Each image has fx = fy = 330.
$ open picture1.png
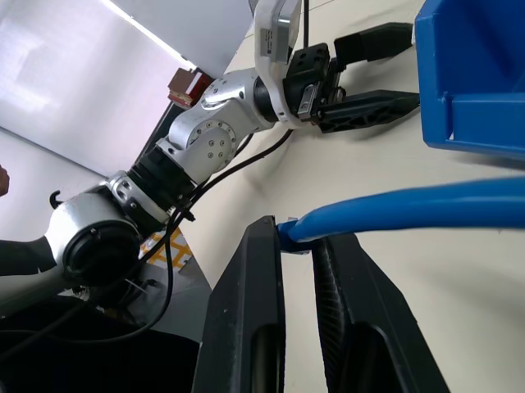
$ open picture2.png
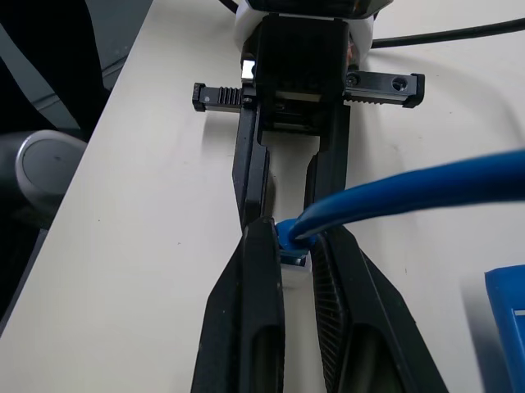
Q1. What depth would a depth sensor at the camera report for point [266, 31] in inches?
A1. 4.9 inches

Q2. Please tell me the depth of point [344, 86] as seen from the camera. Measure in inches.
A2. 4.9 inches

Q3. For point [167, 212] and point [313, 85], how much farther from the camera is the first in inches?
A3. 1.7 inches

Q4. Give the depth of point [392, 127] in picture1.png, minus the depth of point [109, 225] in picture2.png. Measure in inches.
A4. 3.1 inches

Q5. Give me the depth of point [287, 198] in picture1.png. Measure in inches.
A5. 12.2 inches

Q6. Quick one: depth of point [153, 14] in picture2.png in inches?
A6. 9.1 inches

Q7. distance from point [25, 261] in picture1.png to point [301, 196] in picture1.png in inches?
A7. 9.5 inches

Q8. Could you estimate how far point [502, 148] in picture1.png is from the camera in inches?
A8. 5.3 inches

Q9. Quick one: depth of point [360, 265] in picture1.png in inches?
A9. 2.8 inches

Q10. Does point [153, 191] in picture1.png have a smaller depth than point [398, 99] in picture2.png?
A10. no

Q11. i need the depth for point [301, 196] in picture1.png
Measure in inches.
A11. 11.5 inches

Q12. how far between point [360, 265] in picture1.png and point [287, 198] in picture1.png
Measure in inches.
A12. 9.4 inches

